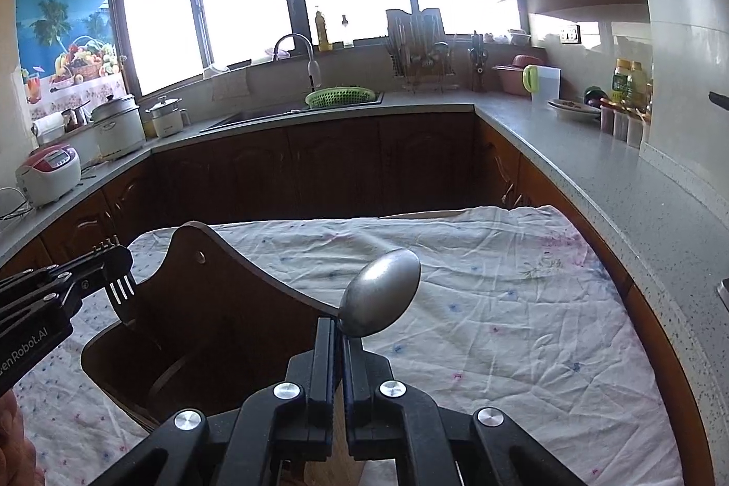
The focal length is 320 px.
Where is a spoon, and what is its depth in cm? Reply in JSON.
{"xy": [381, 293], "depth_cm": 10.3}
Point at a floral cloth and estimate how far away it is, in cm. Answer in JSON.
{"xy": [508, 335], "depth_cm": 26.0}
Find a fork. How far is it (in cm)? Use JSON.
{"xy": [121, 296], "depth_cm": 15.7}
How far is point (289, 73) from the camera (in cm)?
149.8
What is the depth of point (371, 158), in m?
1.17
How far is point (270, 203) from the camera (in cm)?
135.3
